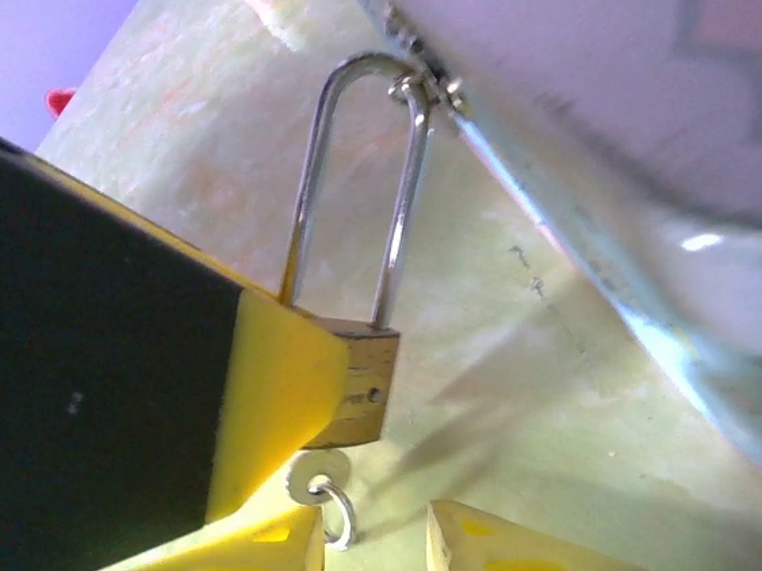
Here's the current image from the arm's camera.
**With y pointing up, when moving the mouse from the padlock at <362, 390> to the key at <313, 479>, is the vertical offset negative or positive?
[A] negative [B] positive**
[A] negative

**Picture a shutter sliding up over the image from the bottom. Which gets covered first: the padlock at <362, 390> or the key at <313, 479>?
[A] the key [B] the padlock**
[A] the key

